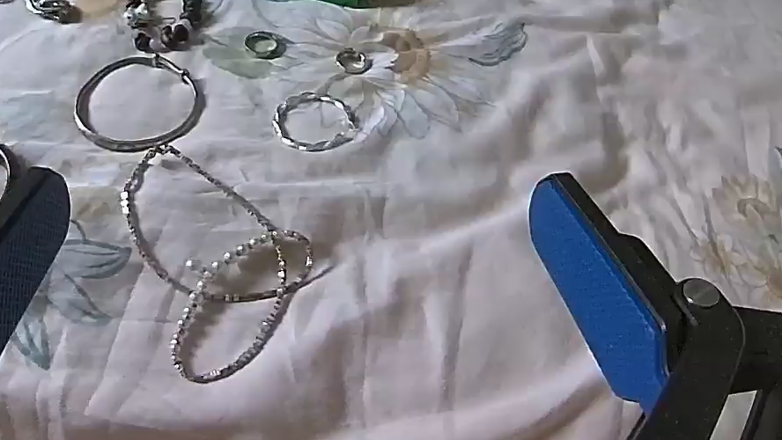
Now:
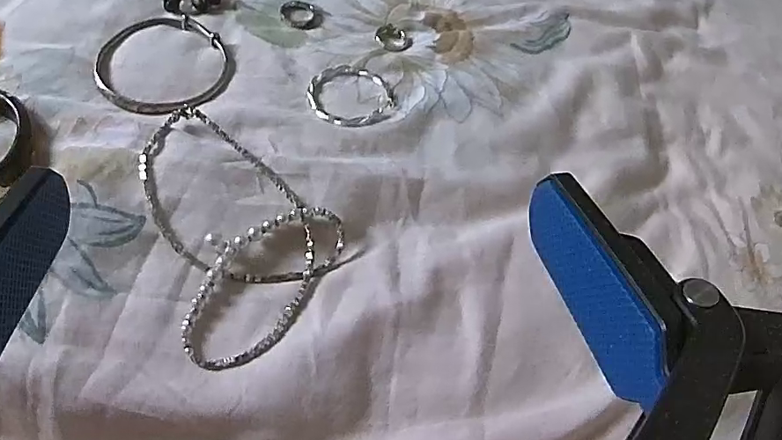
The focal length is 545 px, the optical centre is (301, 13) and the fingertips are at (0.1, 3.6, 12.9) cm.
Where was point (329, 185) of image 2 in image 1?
[297, 208]
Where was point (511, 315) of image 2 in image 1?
[472, 318]
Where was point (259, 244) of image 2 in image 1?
[235, 266]
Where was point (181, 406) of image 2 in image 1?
[177, 416]
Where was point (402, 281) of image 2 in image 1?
[369, 292]
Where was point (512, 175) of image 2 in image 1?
[472, 186]
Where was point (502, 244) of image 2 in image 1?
[462, 253]
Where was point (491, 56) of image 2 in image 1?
[449, 72]
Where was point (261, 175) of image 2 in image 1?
[234, 203]
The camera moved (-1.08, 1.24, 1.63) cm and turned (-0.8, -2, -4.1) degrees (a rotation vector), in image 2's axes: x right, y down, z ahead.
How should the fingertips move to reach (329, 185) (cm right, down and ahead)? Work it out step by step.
In image 1: (297, 208)
Lens distortion: small
With the camera's turn undone = (297, 208) rotated by (0.8, 2, 4.1) degrees = (302, 199)
Parallax in x = 302 - 329 = -27 px
Pixels from centre = 302 - 301 = 1 px
Depth = (focal length · move right - pixels from centre · move ahead) / parallax = (545 · (-1.08) - 1 · 1.63) / (-27) = (-588.6 - 1.63) / (-27) = -590.23 / (-27) = 21.9 cm
Right of the camera ≈ 1.2 cm
Down from the camera ≈ 7.2 cm
From the fingertips = (right, down, depth) - fingertips = (1.2, 7.2, 21.9) - (0.1, 3.6, 12.9) = (1.1, 3.6, 9.0) cm
Is that point where the fingertips would close? no
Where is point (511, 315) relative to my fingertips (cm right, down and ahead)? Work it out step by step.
In image 1: (472, 318)
Lens distortion: too large to triangulate
Depth ≈ 16.6 cm
Right of the camera ≈ 7.6 cm
Down from the camera ≈ 11.0 cm
From the fingertips = (right, down, depth) - fingertips = (7.6, 11.0, 16.6) - (0.1, 3.6, 12.9) = (7.5, 7.4, 3.7) cm
Is that point where the fingertips would close? no
